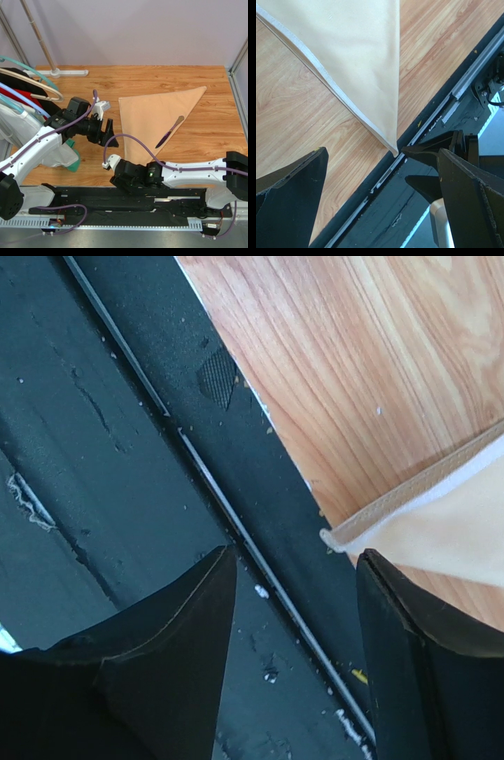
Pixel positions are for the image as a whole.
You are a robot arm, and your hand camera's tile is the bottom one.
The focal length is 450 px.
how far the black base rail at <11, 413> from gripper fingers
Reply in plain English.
The distance separating the black base rail at <11, 413> from the fingertips is 13.0 cm.
